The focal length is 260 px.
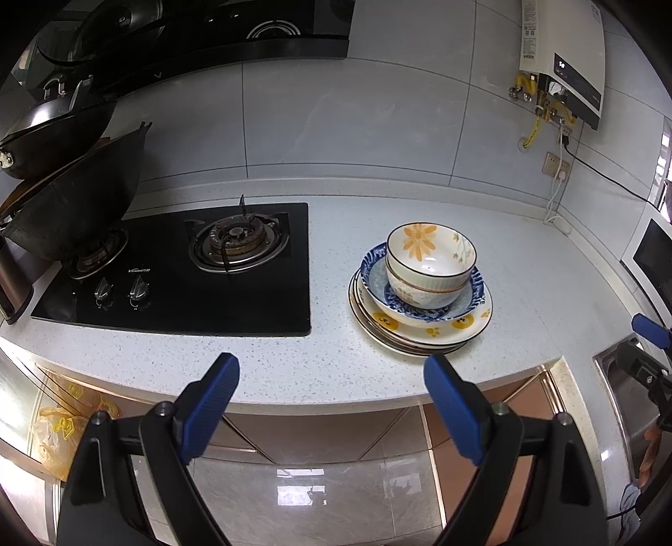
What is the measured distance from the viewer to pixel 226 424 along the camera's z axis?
1.165 feet

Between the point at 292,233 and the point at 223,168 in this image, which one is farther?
the point at 223,168

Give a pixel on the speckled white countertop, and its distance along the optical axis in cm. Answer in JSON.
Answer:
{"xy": [525, 294], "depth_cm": 41.5}

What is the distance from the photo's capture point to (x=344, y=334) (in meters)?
0.337

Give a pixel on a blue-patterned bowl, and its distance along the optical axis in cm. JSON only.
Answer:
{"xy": [379, 285], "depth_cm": 34.9}

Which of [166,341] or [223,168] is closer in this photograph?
[166,341]

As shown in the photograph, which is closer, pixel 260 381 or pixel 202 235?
pixel 260 381

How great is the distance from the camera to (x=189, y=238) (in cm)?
47.7

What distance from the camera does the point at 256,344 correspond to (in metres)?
0.317

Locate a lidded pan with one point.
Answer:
(55, 126)

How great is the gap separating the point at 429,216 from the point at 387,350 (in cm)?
43.2

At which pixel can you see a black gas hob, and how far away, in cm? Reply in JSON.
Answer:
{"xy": [185, 290], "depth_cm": 37.1}

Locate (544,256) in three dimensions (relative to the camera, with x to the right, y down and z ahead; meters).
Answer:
(0.580, -0.071, 0.531)

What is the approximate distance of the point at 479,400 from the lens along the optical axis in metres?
0.073

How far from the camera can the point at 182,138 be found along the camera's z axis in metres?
0.509

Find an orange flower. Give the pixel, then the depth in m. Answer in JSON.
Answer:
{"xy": [419, 241], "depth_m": 0.343}

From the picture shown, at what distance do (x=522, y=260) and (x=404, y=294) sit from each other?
0.439 m

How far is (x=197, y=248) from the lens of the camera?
0.448 meters

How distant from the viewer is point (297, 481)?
754 millimetres

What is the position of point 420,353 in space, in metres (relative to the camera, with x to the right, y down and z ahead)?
(0.101, 0.082, 0.281)

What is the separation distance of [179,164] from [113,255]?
0.990ft

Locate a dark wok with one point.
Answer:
[80,210]

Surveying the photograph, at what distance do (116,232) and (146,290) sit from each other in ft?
1.025
